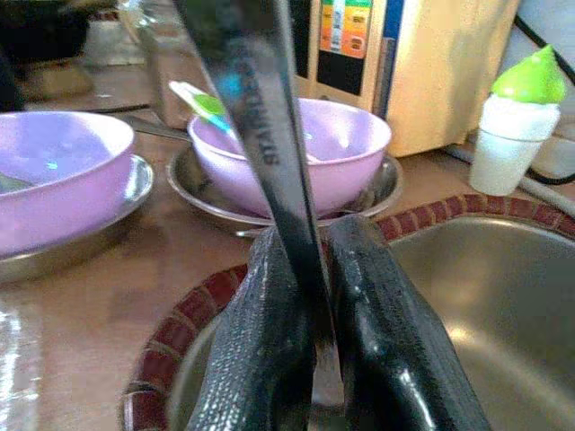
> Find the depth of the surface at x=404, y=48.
It's roughly 10.9 in from the lens.
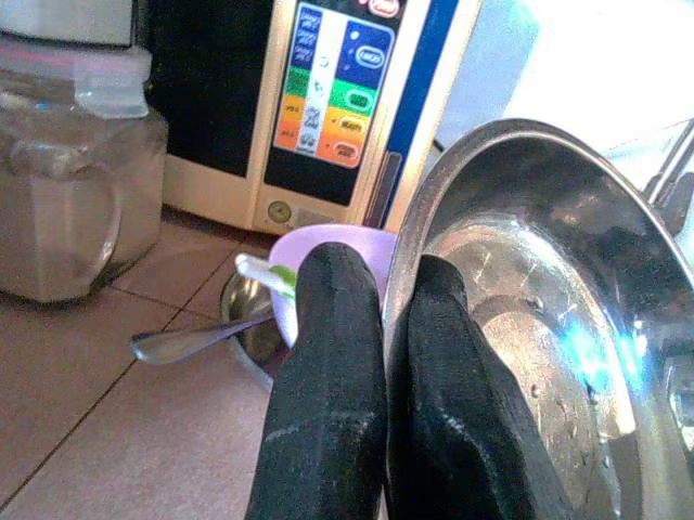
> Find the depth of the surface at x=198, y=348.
It's roughly 8.2 in from the lens.
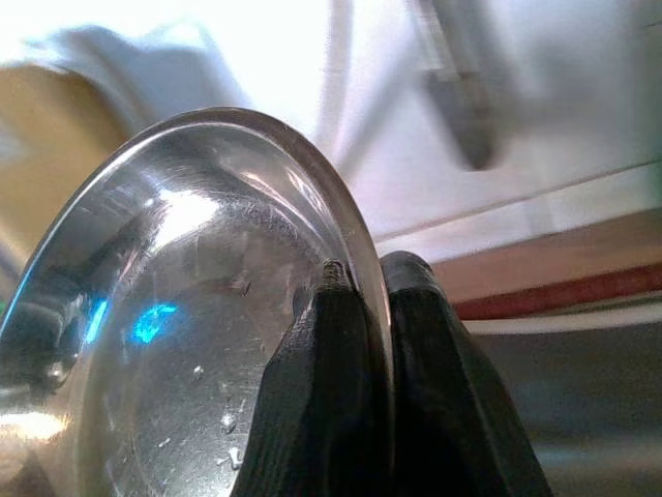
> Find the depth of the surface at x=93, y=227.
It's roughly 6.7 in from the lens.
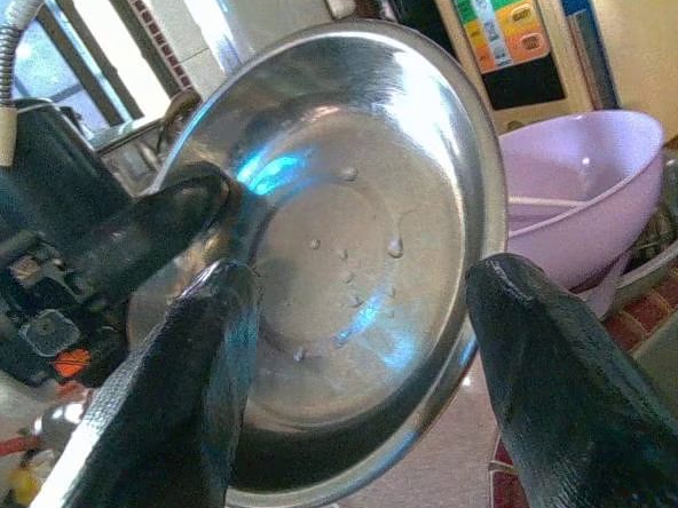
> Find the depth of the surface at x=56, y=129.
It's roughly 7.5 in from the lens.
